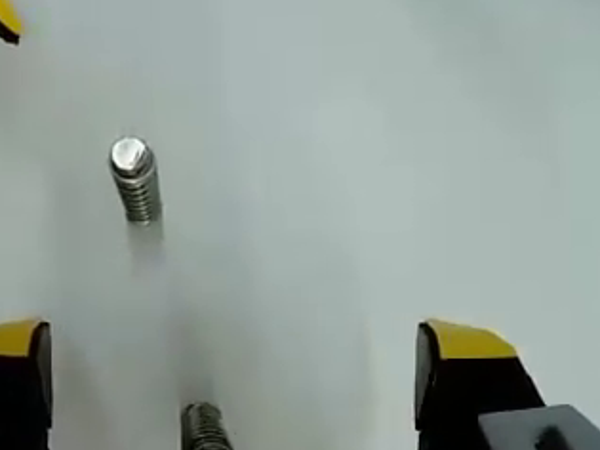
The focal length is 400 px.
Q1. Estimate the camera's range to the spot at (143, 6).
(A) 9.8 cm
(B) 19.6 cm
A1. B

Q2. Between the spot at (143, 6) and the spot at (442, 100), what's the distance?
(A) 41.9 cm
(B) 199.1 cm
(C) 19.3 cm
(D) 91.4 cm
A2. C

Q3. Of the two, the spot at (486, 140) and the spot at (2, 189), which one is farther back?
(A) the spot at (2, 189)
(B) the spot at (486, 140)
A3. B

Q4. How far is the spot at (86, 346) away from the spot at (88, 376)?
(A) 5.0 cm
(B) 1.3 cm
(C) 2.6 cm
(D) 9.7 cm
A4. B

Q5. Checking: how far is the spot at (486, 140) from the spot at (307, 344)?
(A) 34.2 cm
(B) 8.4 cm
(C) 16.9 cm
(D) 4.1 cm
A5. C

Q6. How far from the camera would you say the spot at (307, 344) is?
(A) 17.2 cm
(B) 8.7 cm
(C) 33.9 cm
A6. A

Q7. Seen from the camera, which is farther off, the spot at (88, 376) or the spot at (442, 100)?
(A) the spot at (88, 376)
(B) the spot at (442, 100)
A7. B

